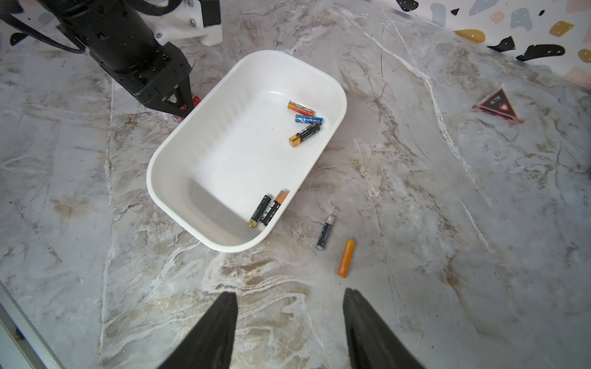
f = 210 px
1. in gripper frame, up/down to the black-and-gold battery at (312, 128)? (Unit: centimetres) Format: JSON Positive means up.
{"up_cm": 1.8}
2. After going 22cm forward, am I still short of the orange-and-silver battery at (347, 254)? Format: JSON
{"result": false}
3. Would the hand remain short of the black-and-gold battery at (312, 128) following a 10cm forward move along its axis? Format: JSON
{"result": true}
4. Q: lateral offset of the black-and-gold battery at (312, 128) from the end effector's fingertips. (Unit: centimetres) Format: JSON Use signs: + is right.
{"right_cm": 3.0}
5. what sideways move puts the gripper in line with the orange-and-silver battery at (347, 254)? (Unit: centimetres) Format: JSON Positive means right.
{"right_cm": 6.8}
